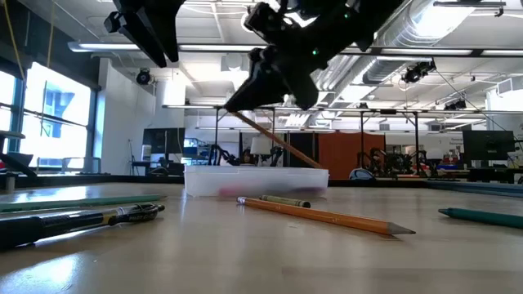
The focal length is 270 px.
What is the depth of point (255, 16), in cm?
32.2
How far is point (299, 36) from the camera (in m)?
0.337
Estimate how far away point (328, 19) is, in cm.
34.3
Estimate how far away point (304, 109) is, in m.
0.305
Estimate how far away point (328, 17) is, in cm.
34.4
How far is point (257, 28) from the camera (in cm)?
32.4
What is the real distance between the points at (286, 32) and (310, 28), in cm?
3.6
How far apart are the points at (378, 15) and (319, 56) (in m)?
0.099
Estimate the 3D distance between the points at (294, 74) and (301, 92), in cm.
2.1
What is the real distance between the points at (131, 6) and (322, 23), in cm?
26.1
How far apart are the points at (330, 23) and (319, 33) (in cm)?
1.9
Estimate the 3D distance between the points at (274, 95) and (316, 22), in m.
0.108
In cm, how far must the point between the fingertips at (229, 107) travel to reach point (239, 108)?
1.6
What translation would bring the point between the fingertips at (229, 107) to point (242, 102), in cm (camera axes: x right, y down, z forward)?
1.9, -0.5, -0.9
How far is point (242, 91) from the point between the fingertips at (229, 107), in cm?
3.1
